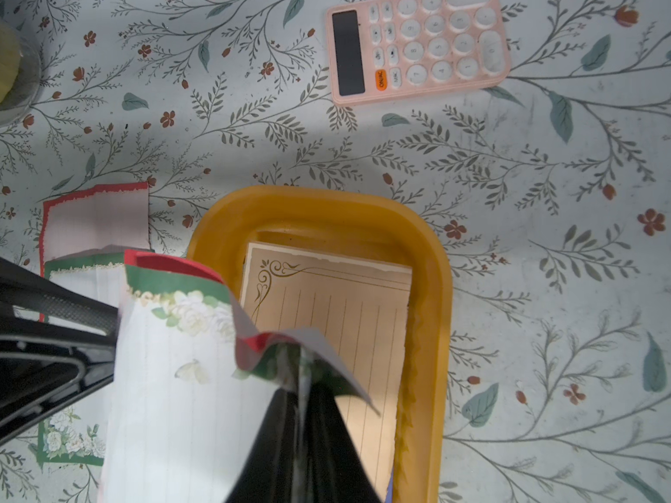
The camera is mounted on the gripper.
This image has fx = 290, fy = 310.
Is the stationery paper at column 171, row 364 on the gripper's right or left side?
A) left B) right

A

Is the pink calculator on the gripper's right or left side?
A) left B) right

B

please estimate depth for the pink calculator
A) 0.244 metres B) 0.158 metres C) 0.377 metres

A

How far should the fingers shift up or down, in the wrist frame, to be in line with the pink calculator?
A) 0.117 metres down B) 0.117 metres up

B

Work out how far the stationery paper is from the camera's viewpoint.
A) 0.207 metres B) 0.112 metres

B

